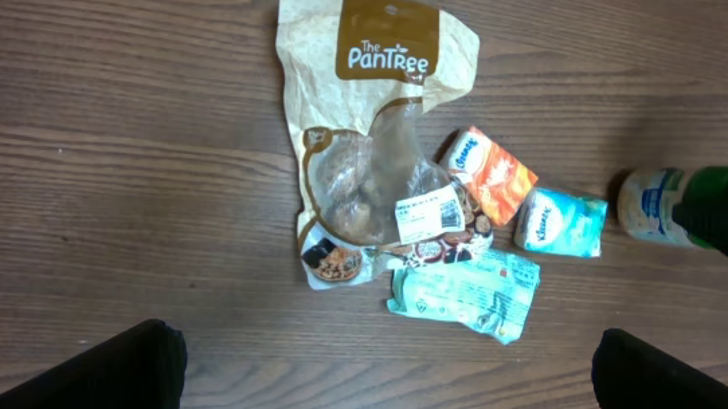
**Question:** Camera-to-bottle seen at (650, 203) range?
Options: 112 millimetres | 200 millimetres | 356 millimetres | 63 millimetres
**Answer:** 356 millimetres

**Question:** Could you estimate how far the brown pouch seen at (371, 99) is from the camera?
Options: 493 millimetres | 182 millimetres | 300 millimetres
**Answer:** 300 millimetres

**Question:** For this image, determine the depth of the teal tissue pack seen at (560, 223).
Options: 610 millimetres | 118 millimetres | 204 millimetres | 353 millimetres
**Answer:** 353 millimetres

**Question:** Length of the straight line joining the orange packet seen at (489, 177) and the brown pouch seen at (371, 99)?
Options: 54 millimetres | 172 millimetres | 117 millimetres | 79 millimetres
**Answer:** 117 millimetres

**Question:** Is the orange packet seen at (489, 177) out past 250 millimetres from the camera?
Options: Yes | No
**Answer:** Yes

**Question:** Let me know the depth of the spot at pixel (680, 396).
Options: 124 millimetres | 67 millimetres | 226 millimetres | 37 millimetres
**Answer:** 67 millimetres

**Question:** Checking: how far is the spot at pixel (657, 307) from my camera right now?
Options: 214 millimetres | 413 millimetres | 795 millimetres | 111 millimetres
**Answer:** 413 millimetres

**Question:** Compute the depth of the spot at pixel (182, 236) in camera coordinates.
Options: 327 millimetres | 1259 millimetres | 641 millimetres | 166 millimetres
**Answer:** 327 millimetres

